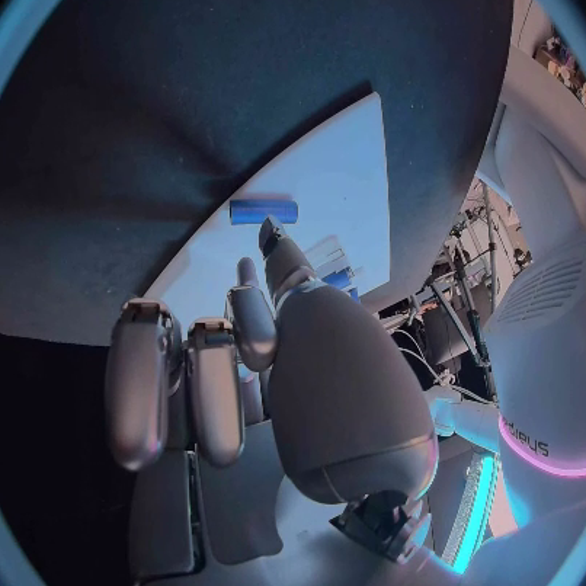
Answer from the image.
**Question:** Which one is more in the foreground, the surface at [156, 274] or the surface at [448, 342]?
[a] the surface at [156, 274]
[b] the surface at [448, 342]
**Answer:** a

**Question:** Which one is more in the foreground, the surface at [450, 335] or the surface at [371, 201]?
[a] the surface at [450, 335]
[b] the surface at [371, 201]
**Answer:** b

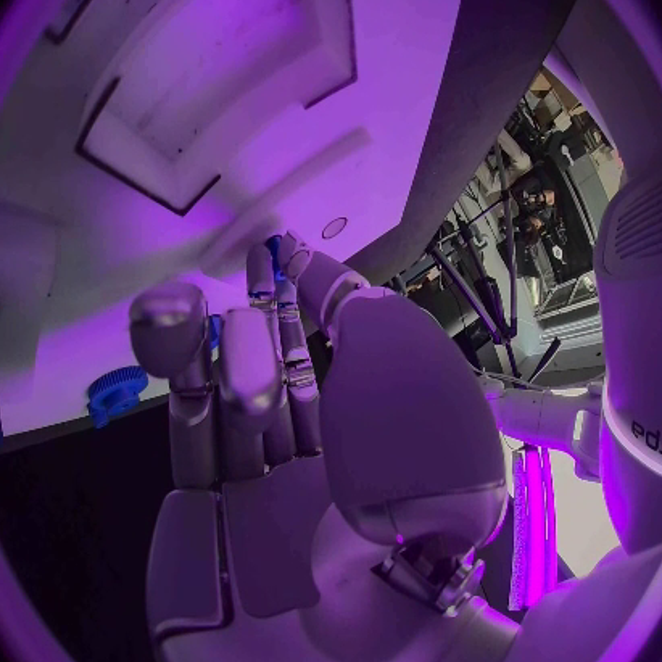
**Question:** Which one is more in the foreground, the surface at [277, 108] or the surface at [446, 321]?
[a] the surface at [446, 321]
[b] the surface at [277, 108]
**Answer:** b

**Question:** Which one is more in the foreground, the surface at [503, 290] or the surface at [144, 281]?
[a] the surface at [144, 281]
[b] the surface at [503, 290]
**Answer:** a

